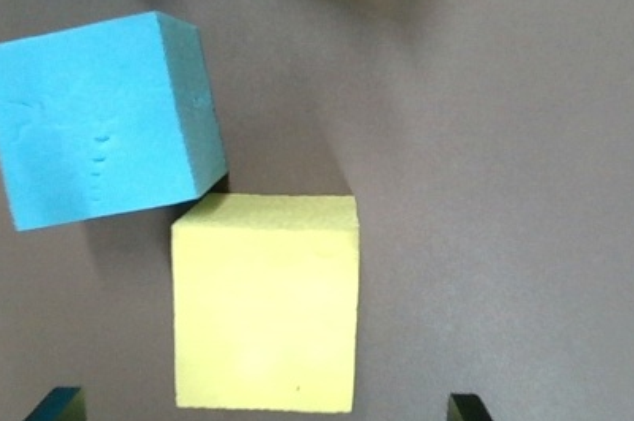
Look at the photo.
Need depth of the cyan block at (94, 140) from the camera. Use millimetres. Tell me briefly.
Somewhere near 189 mm.
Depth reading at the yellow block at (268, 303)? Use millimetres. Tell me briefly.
The camera is 197 mm from the yellow block at (268, 303).
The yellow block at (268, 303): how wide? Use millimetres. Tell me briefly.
Around 59 mm across.
